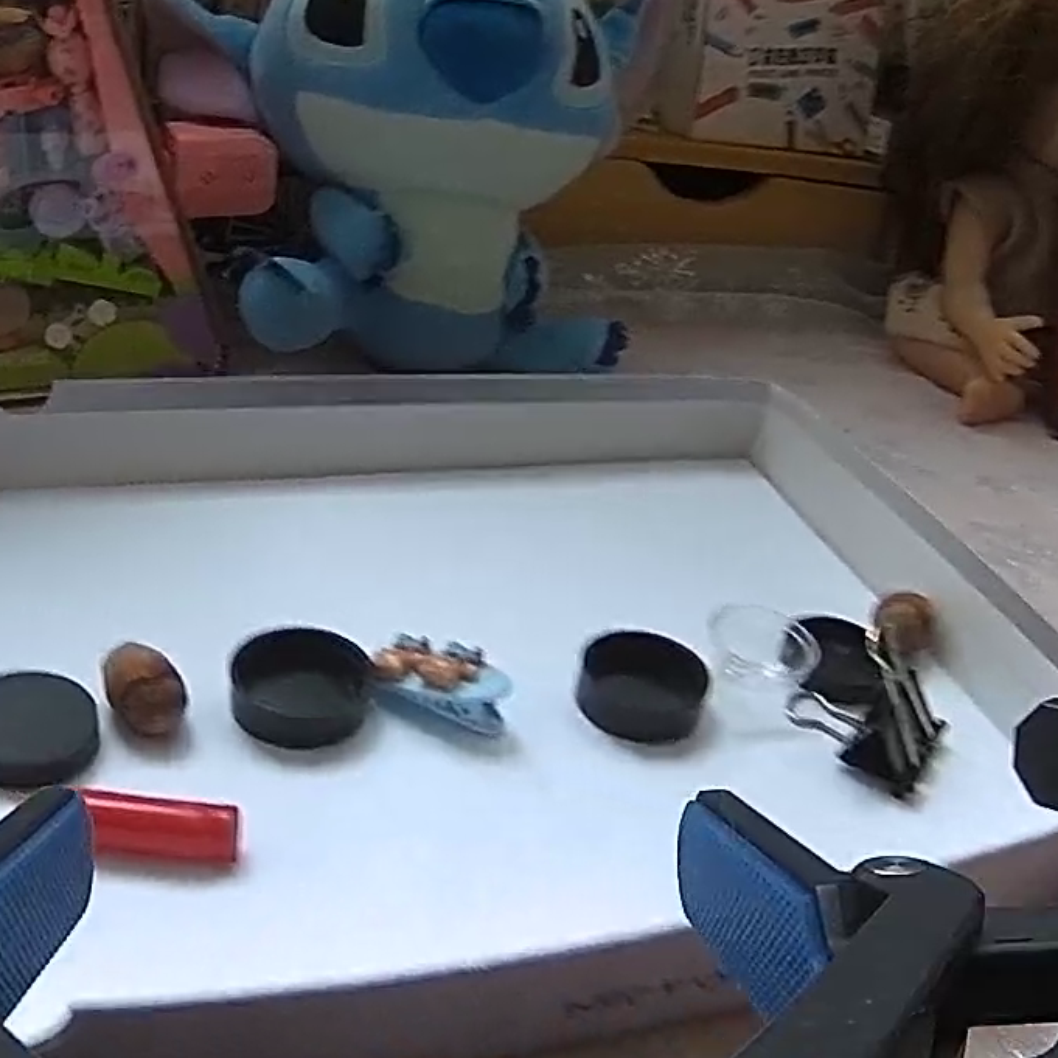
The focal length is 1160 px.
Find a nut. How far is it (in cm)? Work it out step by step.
Pixel: (146, 695)
Endpoints: (117, 646), (172, 734)
Span in the image = √((172 - 117)² + (734 - 646)²) = 104 px
Real span ≈ 2.3 cm
Distance from the camera = focal length · real span / span in the image = 1160 · 2.3 / 104 = 25.7 cm
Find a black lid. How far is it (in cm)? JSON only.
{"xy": [25, 729], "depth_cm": 24.3}
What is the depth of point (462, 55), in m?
0.397
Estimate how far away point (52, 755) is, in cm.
23.7
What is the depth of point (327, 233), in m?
0.436
